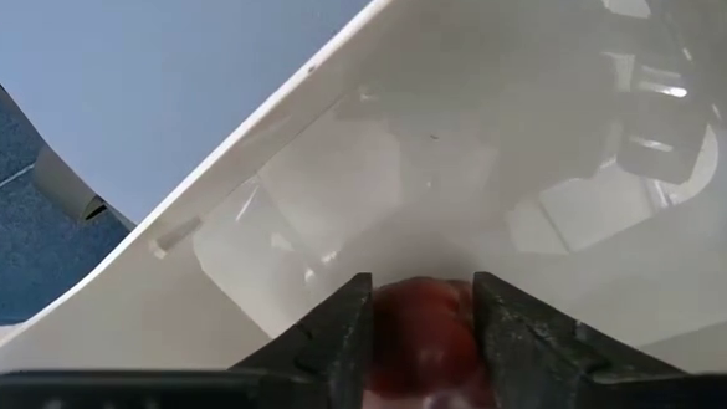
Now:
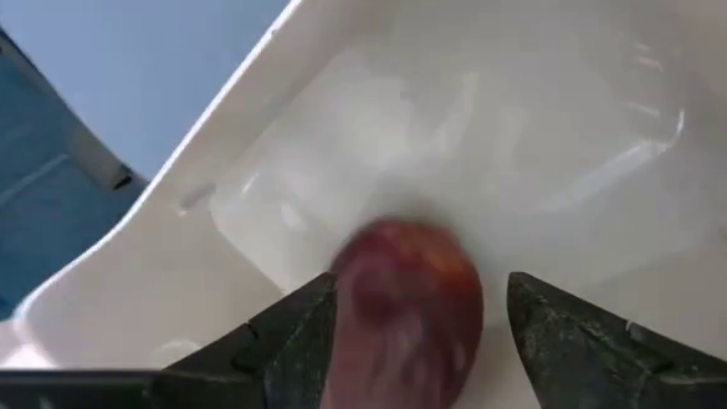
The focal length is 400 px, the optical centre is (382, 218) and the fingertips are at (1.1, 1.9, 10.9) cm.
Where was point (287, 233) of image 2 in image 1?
[279, 272]
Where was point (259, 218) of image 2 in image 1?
[247, 254]
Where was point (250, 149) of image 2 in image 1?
[244, 185]
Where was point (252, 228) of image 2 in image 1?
[240, 265]
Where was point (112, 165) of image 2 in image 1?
[86, 195]
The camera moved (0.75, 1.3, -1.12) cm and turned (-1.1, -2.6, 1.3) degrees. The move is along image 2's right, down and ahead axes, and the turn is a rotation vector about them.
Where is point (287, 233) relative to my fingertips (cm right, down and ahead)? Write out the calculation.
Match in image 1: (279, 272)
Lens distortion: small
Corrected for the turn = (279, 272) rotated by (1.1, 2.6, -1.3) degrees = (300, 266)
Shift in y = 266 - 233 = 33 px
Pixels from centre = 266 - 218 = 48 px
Depth = (focal length × move down - pixels from centre × move ahead) / shift = (400 × 1.3 - 48 × (-1.12)) / 33 = (520 - (-53.76)) / 33 = 573.76 / 33 = 17.4 cm
Right of the camera = (x - centre x) × depth / focal length = (287 - 382) × 17.4 / 400 = -4.1 cm
Down from the camera = (y - centre y) × depth / focal length = (233 - 218) × 17.4 / 400 = 0.7 cm
Offset = (right, down, depth) - fingertips = (-4.1, 0.7, 17.4) - (1.1, 1.9, 10.9) = (-5.2, -1.2, 6.5) cm
Between the fingers? no
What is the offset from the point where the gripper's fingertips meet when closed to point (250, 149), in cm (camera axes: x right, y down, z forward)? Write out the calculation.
Match in image 1: (244, 185)
Lens distortion: small
Corrected for the turn = (244, 185) rotated by (1.1, 2.6, -1.3) degrees = (263, 181)
Shift in y = 181 - 149 = 32 px
Pixels from centre = 181 - 218 = -37 px
Depth = (focal length × move down - pixels from centre × move ahead) / shift = (400 × 1.3 - (-37) × (-1.12)) / 32 = (520 - 41.44) / 32 = 478.56 / 32 = 15.0 cm
Right of the camera = (x - centre x) × depth / focal length = (250 - 382) × 15.0 / 400 = -5.0 cm
Down from the camera = (y - centre y) × depth / focal length = (149 - 218) × 15.0 / 400 = -2.6 cm
Offset = (right, down, depth) - fingertips = (-5.0, -2.6, 15.0) - (1.1, 1.9, 10.9) = (-6.1, -4.5, 4.1) cm
Between the fingers? no
